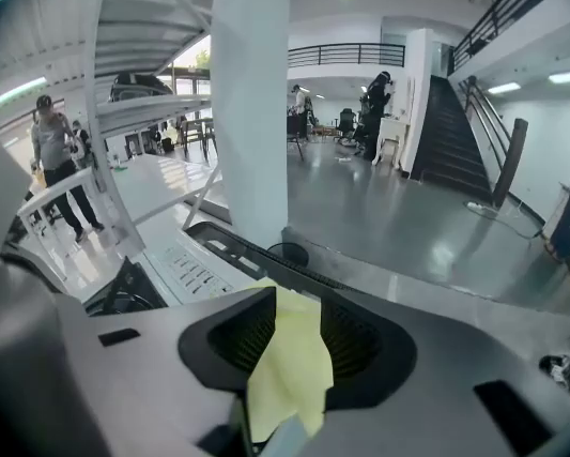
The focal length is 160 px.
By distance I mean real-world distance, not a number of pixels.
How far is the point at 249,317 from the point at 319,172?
2.166m

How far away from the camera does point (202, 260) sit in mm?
207

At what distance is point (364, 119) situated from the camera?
214.1 cm

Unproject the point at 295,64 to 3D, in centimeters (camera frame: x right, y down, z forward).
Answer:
(22.2, -524.0, 367.4)

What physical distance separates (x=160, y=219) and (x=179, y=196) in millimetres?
910

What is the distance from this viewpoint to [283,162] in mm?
750

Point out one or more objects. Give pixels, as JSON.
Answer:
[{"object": "cloth", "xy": [288, 367]}]

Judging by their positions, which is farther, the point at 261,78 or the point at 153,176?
the point at 153,176

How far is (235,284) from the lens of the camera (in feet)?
0.590

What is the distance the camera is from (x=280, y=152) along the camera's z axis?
2.330 ft

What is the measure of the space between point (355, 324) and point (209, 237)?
0.382m

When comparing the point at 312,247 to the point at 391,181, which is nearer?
the point at 312,247

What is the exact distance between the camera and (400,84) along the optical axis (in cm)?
175.7

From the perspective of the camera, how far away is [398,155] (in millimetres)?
2005

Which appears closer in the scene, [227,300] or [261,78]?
[227,300]

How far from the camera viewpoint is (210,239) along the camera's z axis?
0.375 meters

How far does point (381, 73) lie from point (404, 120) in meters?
0.905

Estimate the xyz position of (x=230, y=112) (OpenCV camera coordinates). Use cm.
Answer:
(-21.9, -43.5, 51.6)
